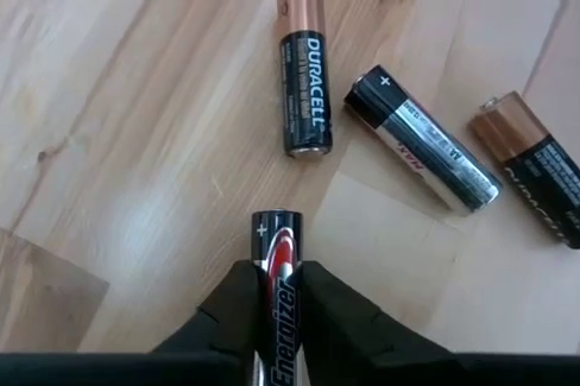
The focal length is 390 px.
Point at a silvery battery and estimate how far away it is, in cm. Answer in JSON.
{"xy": [453, 172], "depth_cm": 10.4}
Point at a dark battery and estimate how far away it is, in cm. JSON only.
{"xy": [276, 225], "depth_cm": 9.6}
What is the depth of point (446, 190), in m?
0.106
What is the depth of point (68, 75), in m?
0.110
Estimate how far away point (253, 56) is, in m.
0.113
